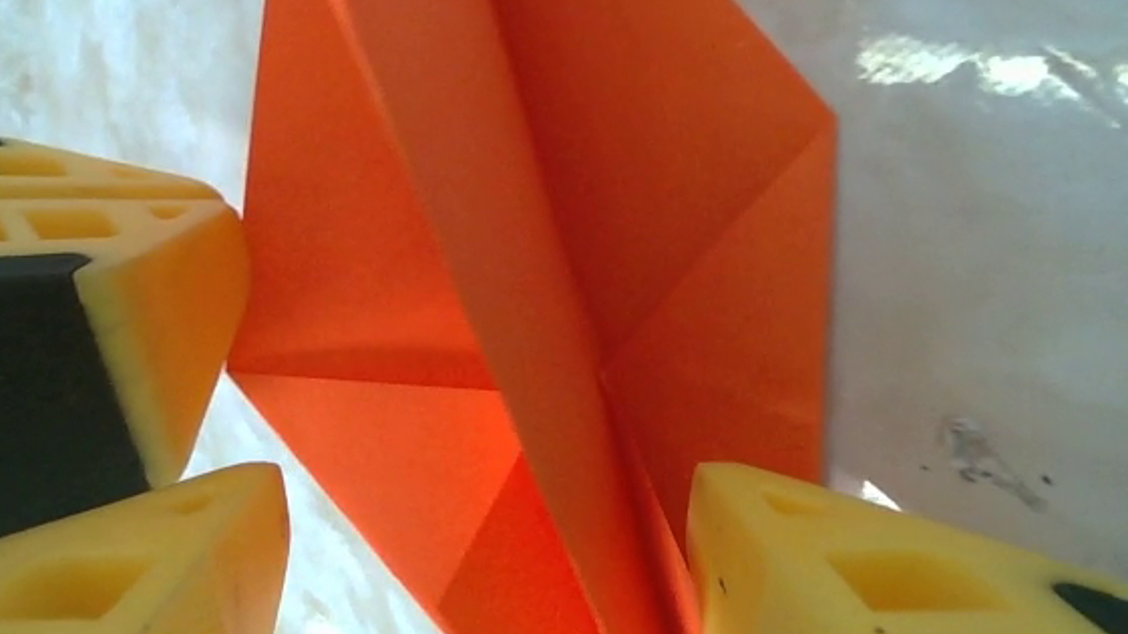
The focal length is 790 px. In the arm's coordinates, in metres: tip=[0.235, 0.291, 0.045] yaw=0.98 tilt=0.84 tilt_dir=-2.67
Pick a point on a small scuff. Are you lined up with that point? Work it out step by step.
Small scuff: pixel (974, 455)
Spot straight below the gripper: (648, 425)
Error right in the picture ≈ 0.042 m
Error up in the picture ≈ 0.005 m, after correcting for the viewing angle (in raw pixels, the point is below the landing spot)
Picture right, in the arm's axes = (cos(yaw), sin(yaw)) = (cos(0.98), sin(0.98)) = (0.557, 0.830)
Picture up, in the arm's axes = (-sin(yaw), cos(yaw)) = (-0.830, 0.557)
Move = error right * picture right + error up * picture up = 0.042 * (0.557, 0.830) + 0.005 * (-0.830, 0.557) = (0.019, 0.038) m
New position = tip + move = (0.235, 0.291) + (0.019, 0.038) = (0.254, 0.329) m
Distance to move = sqrt(0.019^2 + 0.038^2) = 0.042 m
Lined up (within 0.02 m)? 0.042 >= 0.02, so no
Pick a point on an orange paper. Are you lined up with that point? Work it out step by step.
Orange paper: pixel (539, 172)
Spot straight below the gripper: (648, 425)
Error right in the picture ≈ -0.017 m
Error up in the picture ≈ 0.037 m
Picture right, in the arm's axes = (cos(yaw), sin(yaw)) = (cos(0.98), sin(0.98)) = (0.557, 0.830)
Picture up, in the arm's axes = (-sin(yaw), cos(yaw)) = (-0.830, 0.557)
Move = error right * picture right + error up * picture up = -0.017 * (0.557, 0.830) + 0.037 * (-0.830, 0.557) = (-0.040, 0.006) m
New position = tip + move = (0.235, 0.291) + (-0.040, 0.006) = (0.195, 0.297) m
Distance to move = sqrt((-0.040)^2 + 0.006^2) = 0.040 m
Lined up (within 0.02 m)? 0.040 >= 0.02, so no
